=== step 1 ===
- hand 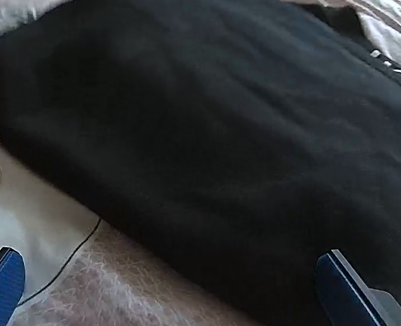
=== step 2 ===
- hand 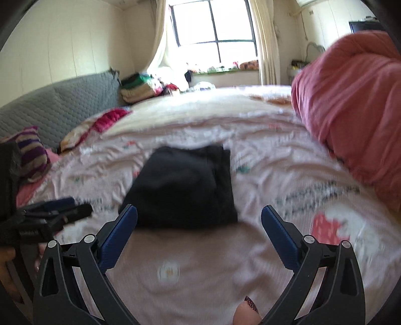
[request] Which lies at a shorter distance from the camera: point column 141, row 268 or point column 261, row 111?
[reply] Point column 141, row 268
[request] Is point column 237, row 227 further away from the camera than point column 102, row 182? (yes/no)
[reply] No
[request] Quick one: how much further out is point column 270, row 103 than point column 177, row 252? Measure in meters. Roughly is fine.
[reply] 0.64 meters
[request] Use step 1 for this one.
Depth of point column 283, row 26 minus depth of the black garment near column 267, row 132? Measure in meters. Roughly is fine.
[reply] 0.07 meters
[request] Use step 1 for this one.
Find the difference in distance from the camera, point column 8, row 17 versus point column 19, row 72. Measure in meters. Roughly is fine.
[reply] 0.06 meters
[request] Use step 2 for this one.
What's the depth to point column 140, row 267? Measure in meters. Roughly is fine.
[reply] 0.18 meters
